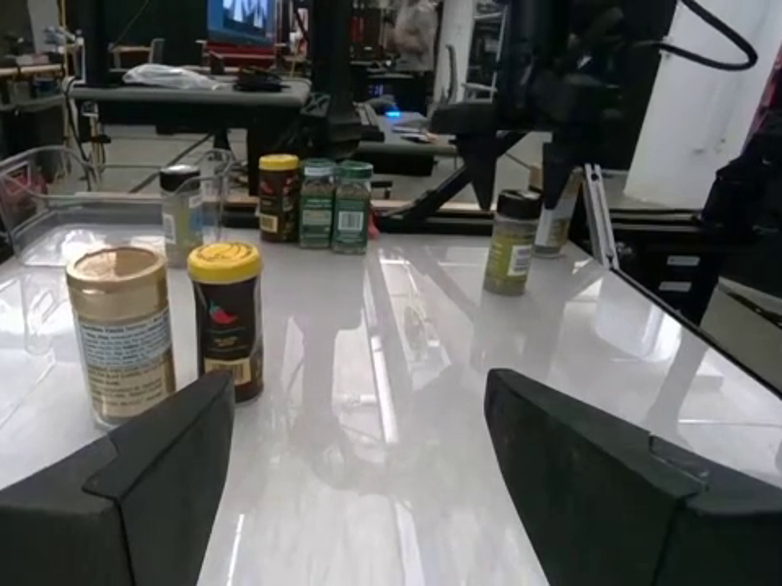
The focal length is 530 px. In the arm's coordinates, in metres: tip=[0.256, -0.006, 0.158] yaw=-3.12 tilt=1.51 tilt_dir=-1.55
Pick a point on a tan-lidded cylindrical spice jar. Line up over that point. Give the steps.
Tan-lidded cylindrical spice jar: at (121, 332)
Spot straight below the gripper: below the picture
Offset right in the picture ≈ -0.122 m
Offset up in the picture ≈ 0.186 m
Picture right, in the arm's axes = (cos(yaw), sin(yaw)) = (cos(-3.12), sin(-3.12)) = (-1.000, -0.022)
Picture up, in the arm's axes = (-sin(yaw), cos(yaw)) = (0.022, -1.000)
Move = offset right × picture right + offset up × picture up = -0.122 × (-1.000, -0.022) + 0.186 × (0.022, -1.000) = (0.126, -0.183) m
Goal = tip + move = (0.256, -0.006) + (0.126, -0.183) = (0.382, -0.189) m
Distance to move = √(0.126² + (-0.183)²) = 0.222 m
Lined up already (within 0.02 m)? 0.222 ≥ 0.02, so no
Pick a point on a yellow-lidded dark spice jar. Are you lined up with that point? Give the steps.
Yellow-lidded dark spice jar: at (224, 321)
Spot straight below the gripper: below the picture
Offset right in the picture ≈ -0.067 m
Offset up in the picture ≈ 0.221 m
Picture right, in the arm's axes = (cos(yaw), sin(yaw)) = (cos(-3.12), sin(-3.12)) = (-1.000, -0.022)
Picture up, in the arm's axes = (-sin(yaw), cos(yaw)) = (0.022, -1.000)
Move = offset right × picture right + offset up × picture up = -0.067 × (-1.000, -0.022) + 0.221 × (0.022, -1.000) = (0.072, -0.220) m
Goal = tip + move = (0.256, -0.006) + (0.072, -0.220) = (0.328, -0.226) m
Distance to move = √(0.072² + (-0.220)²) = 0.231 m
Lined up (within 0.02 m)? 0.231 ≥ 0.02, so no
